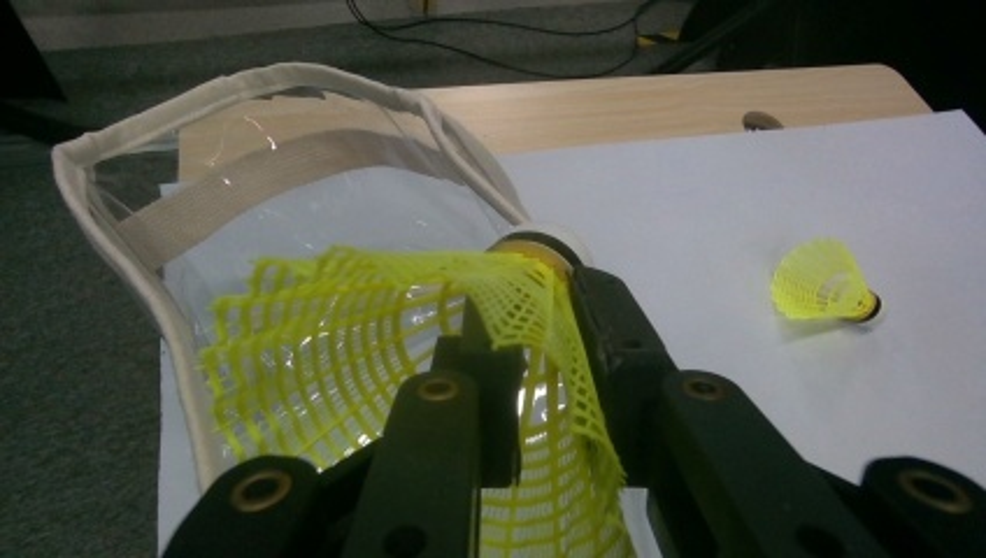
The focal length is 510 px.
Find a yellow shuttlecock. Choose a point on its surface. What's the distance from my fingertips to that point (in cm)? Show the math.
Where the fingertips would meet: at (536, 312), depth ≈ 11.4 cm
Yellow shuttlecock: at (819, 289), depth ≈ 37.8 cm
Forward = object depth - fingertip depth = 37.8 - 11.4 = 26.4 cm
Right of the fingertips ≈ 23.6 cm
Down from the fingertips ≈ 0.0 cm
Total distance = √(forward² + right² + down²) = √(26.4² + 23.6² + 0.0²) = 35.4 cm
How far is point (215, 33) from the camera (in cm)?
134.3
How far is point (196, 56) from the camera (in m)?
1.288
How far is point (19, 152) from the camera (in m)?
1.112
